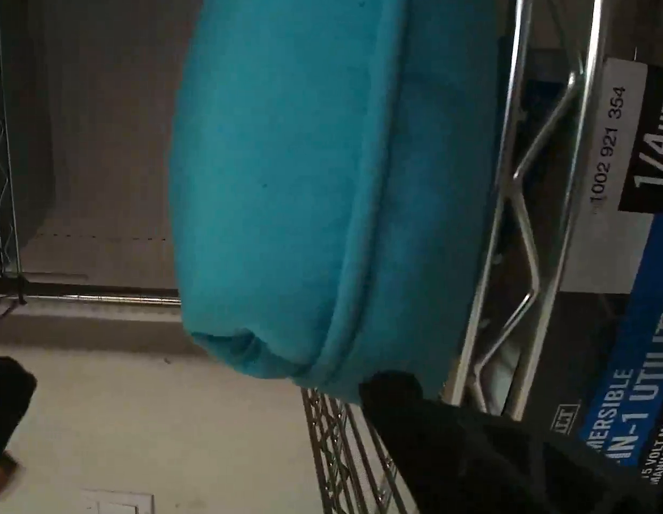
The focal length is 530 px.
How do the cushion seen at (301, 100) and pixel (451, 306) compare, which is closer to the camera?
cushion seen at (301, 100)
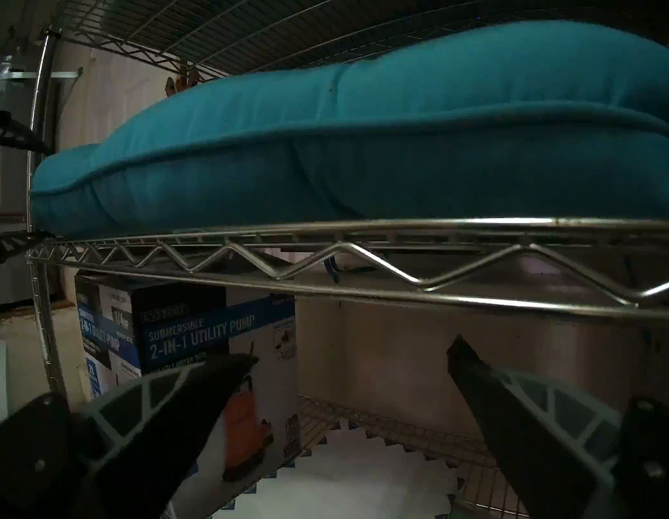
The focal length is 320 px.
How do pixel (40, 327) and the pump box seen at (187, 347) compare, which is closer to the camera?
pump box seen at (187, 347)
